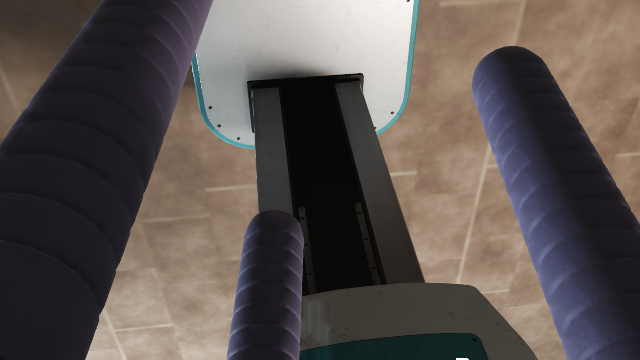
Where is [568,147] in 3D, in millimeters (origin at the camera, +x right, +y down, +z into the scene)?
(42, -6, 96)

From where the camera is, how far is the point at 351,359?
51.9cm

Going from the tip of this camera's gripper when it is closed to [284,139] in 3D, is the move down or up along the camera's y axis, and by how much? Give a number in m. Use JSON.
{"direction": "up", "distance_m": 0.060}

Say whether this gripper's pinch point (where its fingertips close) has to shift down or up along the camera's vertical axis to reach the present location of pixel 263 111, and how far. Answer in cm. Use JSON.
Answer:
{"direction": "up", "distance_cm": 12.5}

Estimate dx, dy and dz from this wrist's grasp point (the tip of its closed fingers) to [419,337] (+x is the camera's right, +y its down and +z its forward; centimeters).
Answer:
(9.5, 17.0, 39.7)

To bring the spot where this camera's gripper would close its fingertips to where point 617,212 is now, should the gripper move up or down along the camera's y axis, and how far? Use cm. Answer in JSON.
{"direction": "down", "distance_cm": 2.5}

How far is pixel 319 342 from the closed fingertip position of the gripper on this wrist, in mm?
435

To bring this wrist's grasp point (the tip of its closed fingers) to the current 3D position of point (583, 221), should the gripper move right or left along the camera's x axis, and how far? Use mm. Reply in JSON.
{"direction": "right", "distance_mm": 39}

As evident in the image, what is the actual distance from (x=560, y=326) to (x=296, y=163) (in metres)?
0.979

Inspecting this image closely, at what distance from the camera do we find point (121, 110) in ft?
0.223

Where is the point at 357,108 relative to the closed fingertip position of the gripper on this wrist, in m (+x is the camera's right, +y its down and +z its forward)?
(0.079, -0.132, 1.055)

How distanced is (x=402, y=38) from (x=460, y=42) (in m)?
0.385

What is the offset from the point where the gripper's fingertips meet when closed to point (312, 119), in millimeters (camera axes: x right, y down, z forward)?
(-16, -105, 1025)

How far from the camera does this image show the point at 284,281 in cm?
14.0

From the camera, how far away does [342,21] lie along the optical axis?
1199mm

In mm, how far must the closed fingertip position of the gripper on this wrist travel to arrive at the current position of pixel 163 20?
59

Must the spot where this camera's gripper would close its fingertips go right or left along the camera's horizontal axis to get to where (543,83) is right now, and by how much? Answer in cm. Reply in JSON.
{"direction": "right", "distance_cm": 4.4}

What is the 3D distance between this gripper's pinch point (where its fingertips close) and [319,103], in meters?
1.080

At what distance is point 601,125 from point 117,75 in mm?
1983

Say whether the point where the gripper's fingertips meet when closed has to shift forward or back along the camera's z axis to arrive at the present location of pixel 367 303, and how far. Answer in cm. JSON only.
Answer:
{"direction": "forward", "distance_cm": 42.8}
